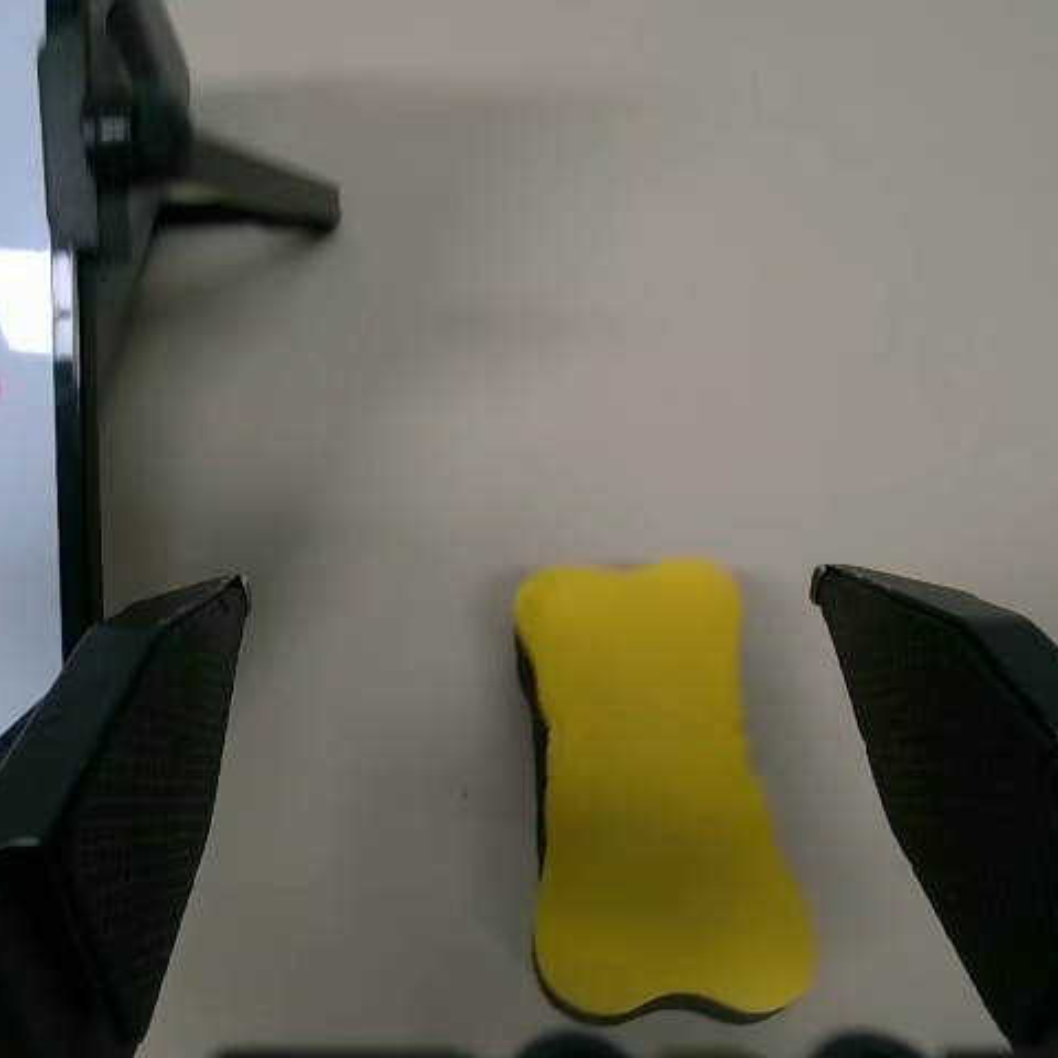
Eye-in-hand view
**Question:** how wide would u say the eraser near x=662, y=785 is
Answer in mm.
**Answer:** About 37 mm.

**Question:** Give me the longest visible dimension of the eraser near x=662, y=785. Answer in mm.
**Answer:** About 73 mm.

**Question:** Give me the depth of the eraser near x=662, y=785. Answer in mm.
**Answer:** About 143 mm.

